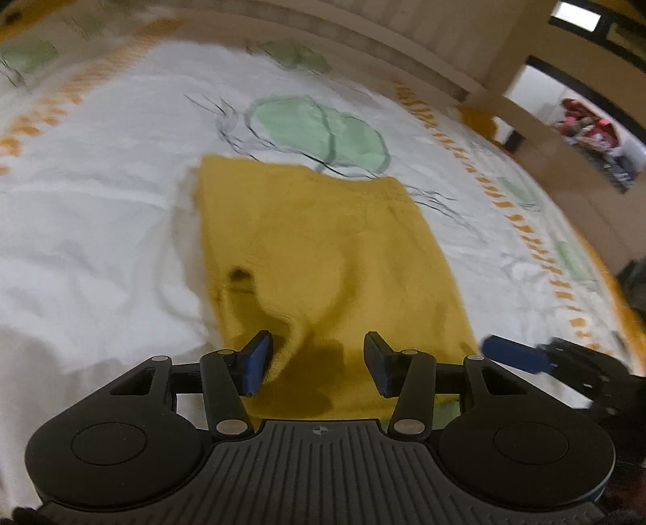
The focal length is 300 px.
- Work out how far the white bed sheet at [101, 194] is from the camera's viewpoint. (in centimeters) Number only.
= 19.3
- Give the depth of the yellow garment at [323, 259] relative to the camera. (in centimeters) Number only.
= 20.5
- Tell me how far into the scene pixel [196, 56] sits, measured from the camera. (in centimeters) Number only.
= 50.3
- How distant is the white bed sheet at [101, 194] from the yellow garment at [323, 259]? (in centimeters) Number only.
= 19.0
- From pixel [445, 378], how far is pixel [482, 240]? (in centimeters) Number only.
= 37.1
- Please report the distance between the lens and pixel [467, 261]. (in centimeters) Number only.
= 33.4
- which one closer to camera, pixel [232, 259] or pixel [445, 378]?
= pixel [445, 378]
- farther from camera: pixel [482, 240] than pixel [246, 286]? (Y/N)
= Y.
